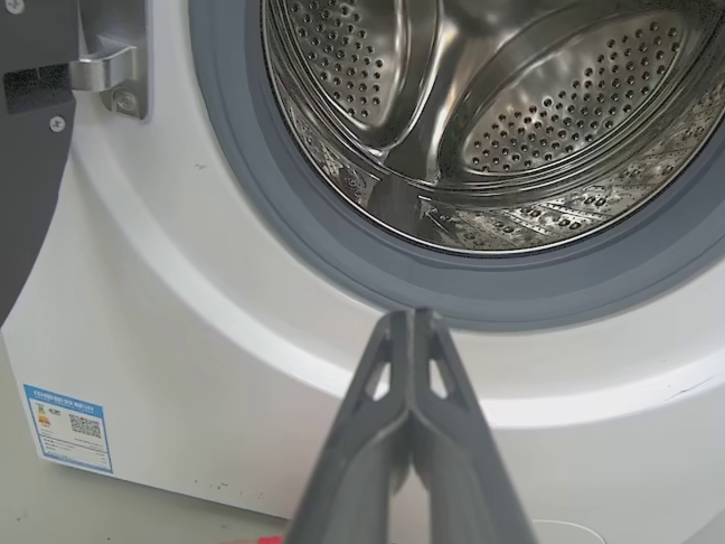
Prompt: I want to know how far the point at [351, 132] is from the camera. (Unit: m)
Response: Relative to the camera, the point at [351, 132] sits at a depth of 0.73 m.

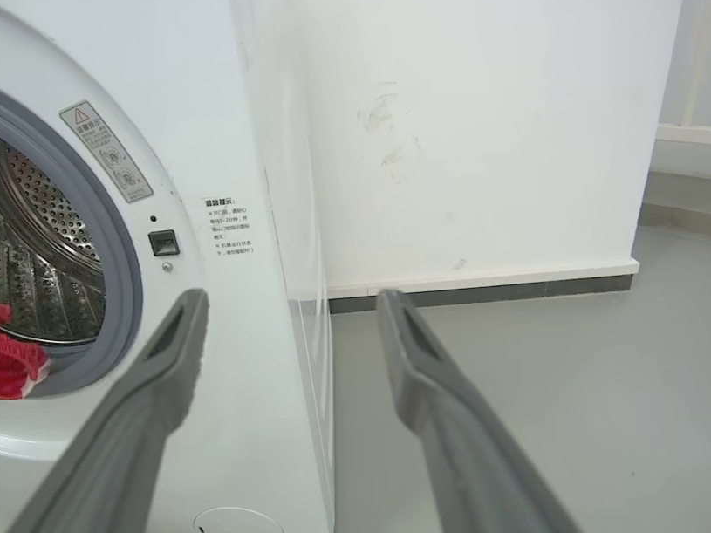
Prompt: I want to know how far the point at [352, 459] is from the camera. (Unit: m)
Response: Relative to the camera, the point at [352, 459] sits at a depth of 0.71 m.

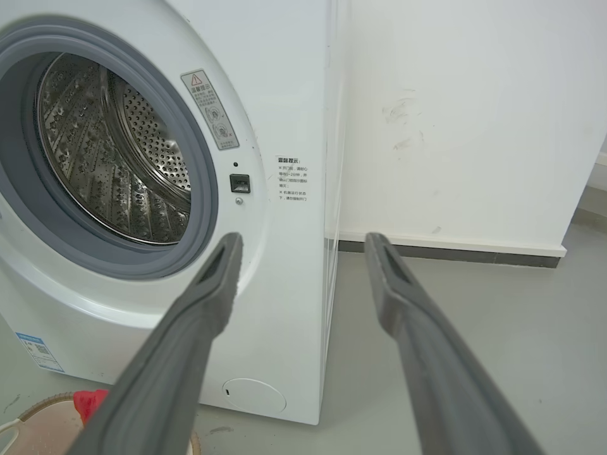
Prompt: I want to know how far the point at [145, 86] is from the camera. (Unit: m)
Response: Relative to the camera, the point at [145, 86] sits at a depth of 0.31 m.

